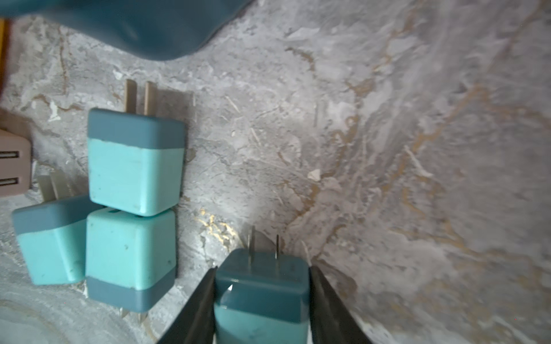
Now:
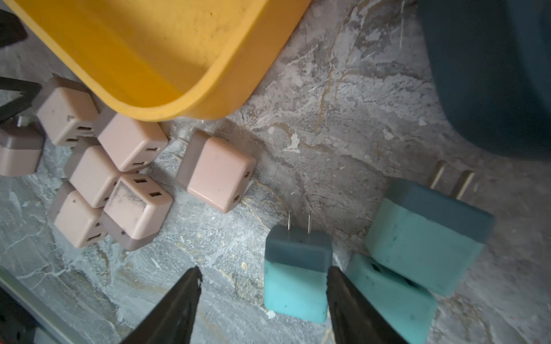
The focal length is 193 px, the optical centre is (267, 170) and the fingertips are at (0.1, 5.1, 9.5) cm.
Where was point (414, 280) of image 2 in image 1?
[118, 208]
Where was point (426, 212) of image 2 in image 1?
[103, 135]
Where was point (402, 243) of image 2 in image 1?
[96, 174]
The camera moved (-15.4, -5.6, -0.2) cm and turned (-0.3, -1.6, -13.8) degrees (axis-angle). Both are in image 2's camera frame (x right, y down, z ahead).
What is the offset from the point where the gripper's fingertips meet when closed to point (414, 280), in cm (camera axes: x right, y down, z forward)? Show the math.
Same point in image 1: (118, 208)
Lens distortion: small
Without the rotation = (118, 208) rotated by (0.3, 1.6, 13.8) degrees = (122, 171)
Shift in x = 122 - 414 = -292 px
Pixels from centre = 122 - 267 = -145 px
Depth = (focal length · move right - pixels from centre · move ahead) / shift = (193 · (-15.4) - (-145) · (-0.2)) / (-292) = (-2972.2 - 29) / (-292) = -3001.2 / (-292) = 10.3 cm
Right of the camera ≈ 7.8 cm
Down from the camera ≈ 5.5 cm
From the fingertips = (right, down, depth) - fingertips = (7.8, 5.5, 10.3) - (0.1, 5.1, 9.5) = (7.7, 0.4, 0.8) cm
Between the fingers? no
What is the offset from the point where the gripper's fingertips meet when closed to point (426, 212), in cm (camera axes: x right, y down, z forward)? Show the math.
Same point in image 1: (103, 135)
Lens distortion: small
Without the rotation = (103, 135) rotated by (0.3, 1.6, 13.8) degrees = (125, 98)
Shift in x = 125 - 426 = -301 px
Pixels from centre = 125 - 267 = -142 px
Depth = (focal length · move right - pixels from centre · move ahead) / shift = (193 · (-15.4) - (-142) · (-0.2)) / (-301) = (-2972.2 - 28.4) / (-301) = -3000.6 / (-301) = 10.0 cm
Right of the camera ≈ 8.2 cm
Down from the camera ≈ 2.0 cm
From the fingertips = (right, down, depth) - fingertips = (8.2, 2.0, 10.0) - (0.1, 5.1, 9.5) = (8.1, -3.1, 0.5) cm
Between the fingers? no
